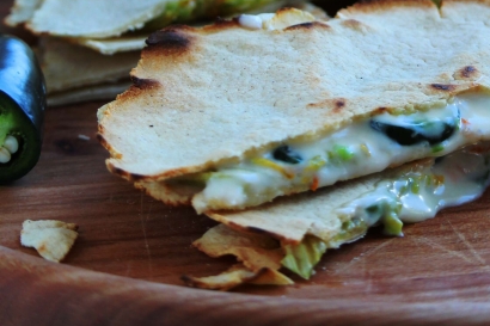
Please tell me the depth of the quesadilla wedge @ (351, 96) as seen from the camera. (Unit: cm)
33.9

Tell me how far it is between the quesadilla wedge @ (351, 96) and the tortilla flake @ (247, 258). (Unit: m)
0.049

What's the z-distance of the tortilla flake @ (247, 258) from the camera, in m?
0.311

